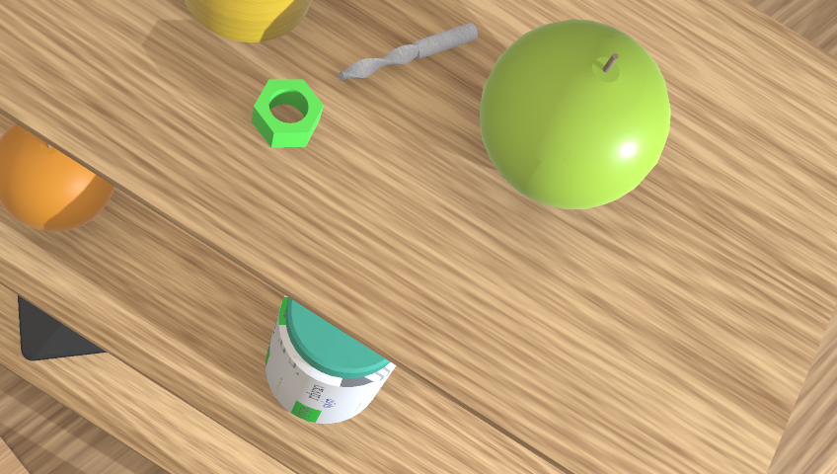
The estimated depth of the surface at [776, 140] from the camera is 52 centimeters.
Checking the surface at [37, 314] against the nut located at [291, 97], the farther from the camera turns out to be the surface at [37, 314].
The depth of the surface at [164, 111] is 46 centimeters.
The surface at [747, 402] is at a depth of 47 centimeters.
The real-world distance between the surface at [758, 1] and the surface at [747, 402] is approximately 94 centimeters.
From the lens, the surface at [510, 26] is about 52 centimeters away.
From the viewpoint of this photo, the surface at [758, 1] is 129 centimeters away.
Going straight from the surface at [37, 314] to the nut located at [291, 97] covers 58 centimeters.
